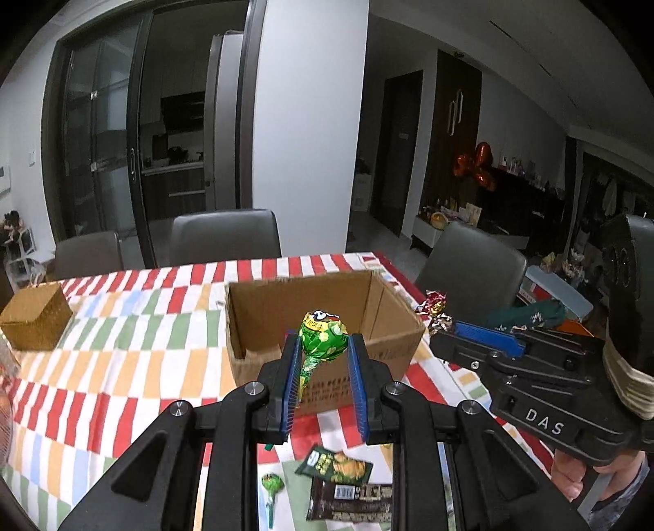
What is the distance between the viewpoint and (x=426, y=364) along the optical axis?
42.4cm

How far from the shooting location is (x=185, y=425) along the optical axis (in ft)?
0.187

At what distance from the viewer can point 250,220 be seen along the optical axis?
79.0 centimetres

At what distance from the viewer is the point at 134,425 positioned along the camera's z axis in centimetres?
25.1

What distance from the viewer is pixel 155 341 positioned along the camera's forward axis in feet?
1.335

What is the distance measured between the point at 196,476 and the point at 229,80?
5.385 ft

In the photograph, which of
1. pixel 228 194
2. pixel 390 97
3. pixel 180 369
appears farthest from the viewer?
pixel 390 97

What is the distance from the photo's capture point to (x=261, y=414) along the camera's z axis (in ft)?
0.230

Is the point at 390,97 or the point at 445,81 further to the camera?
the point at 390,97

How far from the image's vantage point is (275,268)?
68.4 centimetres

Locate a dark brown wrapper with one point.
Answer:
[350, 500]

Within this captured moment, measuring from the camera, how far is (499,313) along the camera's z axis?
0.651m

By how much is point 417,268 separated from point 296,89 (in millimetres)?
1901

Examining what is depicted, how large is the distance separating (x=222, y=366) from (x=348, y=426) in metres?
0.230

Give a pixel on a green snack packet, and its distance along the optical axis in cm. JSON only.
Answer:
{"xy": [334, 470], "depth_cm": 24.9}

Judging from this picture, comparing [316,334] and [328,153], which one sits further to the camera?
[328,153]

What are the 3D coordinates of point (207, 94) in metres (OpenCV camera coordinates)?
(-0.720, -1.134, 1.125)

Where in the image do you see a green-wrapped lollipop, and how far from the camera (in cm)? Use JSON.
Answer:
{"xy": [323, 335], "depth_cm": 11.8}

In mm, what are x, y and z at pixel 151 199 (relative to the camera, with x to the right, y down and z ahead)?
(-2359, -1078, 2714)

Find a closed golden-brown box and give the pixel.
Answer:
[35,323]

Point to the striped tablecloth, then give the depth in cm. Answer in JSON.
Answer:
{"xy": [135, 355], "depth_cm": 36.6}

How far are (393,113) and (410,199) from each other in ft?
4.185
